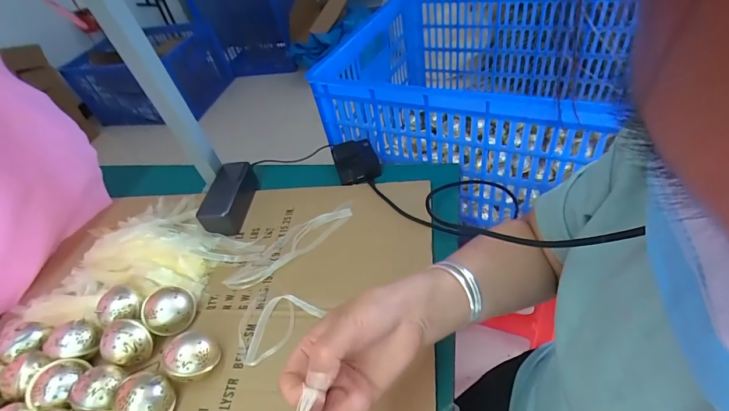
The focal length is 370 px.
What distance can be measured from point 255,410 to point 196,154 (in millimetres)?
408

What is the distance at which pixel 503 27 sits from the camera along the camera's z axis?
3.071 feet

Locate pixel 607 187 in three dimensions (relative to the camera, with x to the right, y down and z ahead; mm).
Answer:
(176, -13, 266)

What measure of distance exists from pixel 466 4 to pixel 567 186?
2.483 ft

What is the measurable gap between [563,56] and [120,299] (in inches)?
41.39

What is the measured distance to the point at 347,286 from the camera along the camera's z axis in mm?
495

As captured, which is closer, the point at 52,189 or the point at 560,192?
the point at 560,192

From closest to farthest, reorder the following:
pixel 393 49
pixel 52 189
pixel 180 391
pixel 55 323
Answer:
pixel 180 391 → pixel 55 323 → pixel 52 189 → pixel 393 49

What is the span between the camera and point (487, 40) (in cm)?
98.3

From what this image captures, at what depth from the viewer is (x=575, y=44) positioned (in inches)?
34.70

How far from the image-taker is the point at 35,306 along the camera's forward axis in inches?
21.78

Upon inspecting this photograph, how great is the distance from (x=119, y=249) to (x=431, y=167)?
1.701 feet

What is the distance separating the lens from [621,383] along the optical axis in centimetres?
24.9

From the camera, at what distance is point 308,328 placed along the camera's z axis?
0.457m

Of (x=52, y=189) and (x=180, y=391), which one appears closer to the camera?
(x=180, y=391)

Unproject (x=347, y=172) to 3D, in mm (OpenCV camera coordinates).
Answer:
(-28, -56, 628)

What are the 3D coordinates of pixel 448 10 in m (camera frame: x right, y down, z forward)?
(0.223, -0.517, 0.976)

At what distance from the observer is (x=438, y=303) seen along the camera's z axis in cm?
31.5

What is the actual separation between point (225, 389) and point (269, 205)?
29.4cm

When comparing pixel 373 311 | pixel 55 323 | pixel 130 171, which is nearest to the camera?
pixel 373 311

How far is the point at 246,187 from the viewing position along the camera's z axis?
0.662 metres

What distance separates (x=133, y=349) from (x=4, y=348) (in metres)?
0.177
